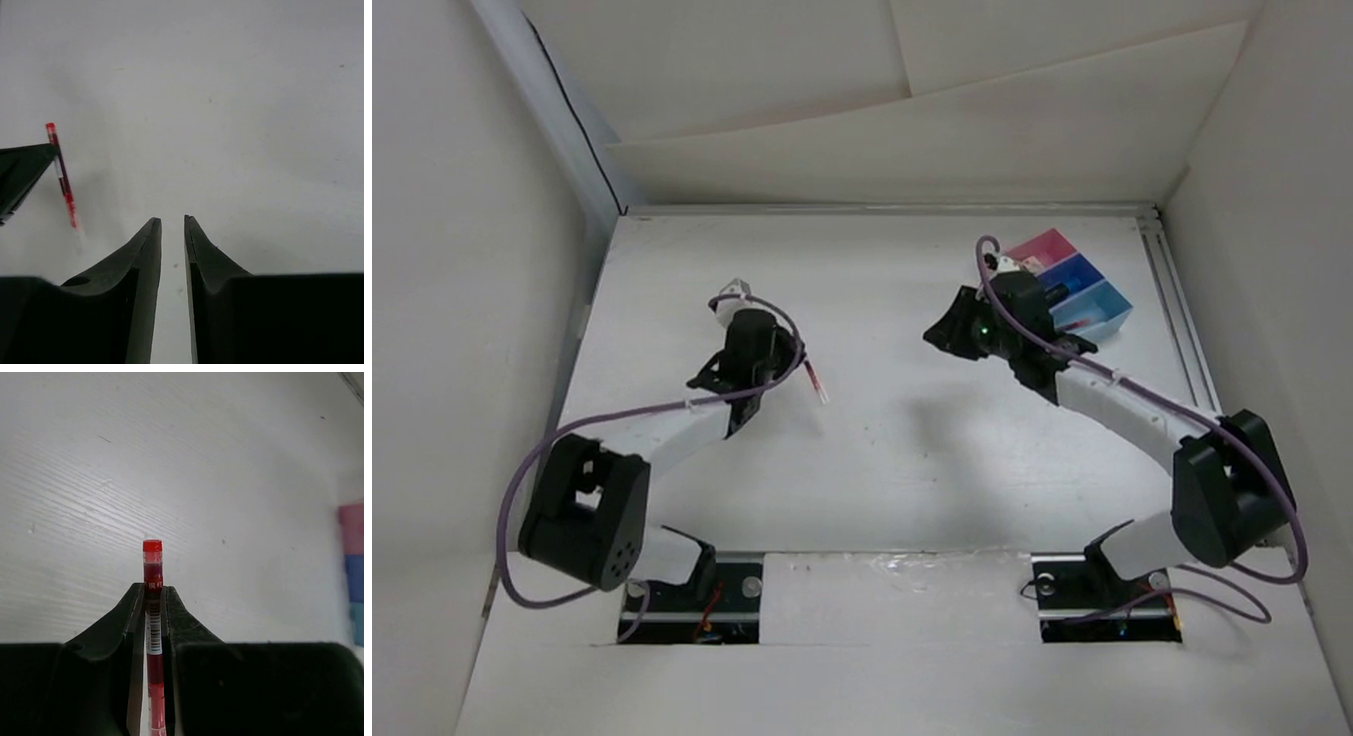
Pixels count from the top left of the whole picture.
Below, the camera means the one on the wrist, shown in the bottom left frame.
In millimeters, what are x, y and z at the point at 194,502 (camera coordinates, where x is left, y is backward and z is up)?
(-11, -278, 48)

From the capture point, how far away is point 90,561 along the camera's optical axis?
217 mm

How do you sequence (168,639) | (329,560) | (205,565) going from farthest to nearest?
(329,560) → (205,565) → (168,639)

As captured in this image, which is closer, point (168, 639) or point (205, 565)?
point (168, 639)

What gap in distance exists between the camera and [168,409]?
26.1 centimetres

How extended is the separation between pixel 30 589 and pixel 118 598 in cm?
6.5

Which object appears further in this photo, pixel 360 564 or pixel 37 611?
pixel 360 564

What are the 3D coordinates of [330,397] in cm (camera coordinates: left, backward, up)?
(-20.9, -43.1, 22.1)

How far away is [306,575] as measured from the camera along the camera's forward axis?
0.393 meters

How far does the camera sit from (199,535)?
0.282m

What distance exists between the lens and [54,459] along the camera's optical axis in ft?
0.662

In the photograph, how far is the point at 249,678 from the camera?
32mm

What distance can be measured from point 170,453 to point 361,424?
1.287ft

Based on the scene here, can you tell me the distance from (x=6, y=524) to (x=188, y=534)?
0.149m

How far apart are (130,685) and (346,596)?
0.469 m

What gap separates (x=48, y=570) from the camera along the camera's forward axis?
200 mm

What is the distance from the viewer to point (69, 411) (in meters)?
0.208

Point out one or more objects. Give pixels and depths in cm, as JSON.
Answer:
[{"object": "pen", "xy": [152, 562], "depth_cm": 14.4}]
